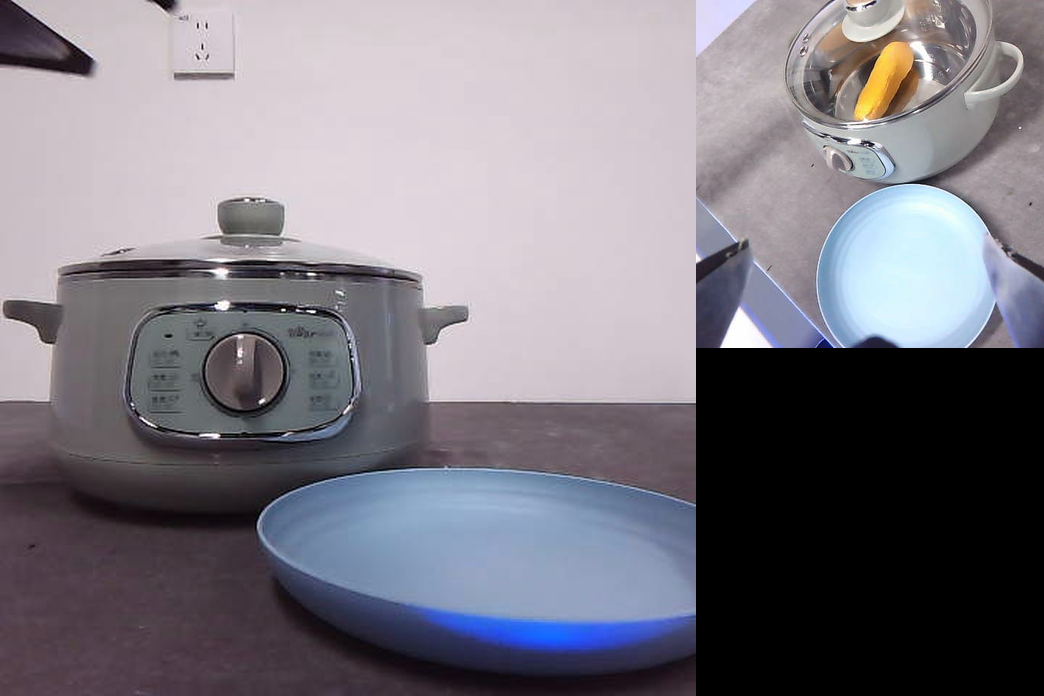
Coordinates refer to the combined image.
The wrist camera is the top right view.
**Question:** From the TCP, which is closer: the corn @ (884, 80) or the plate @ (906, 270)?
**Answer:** the plate

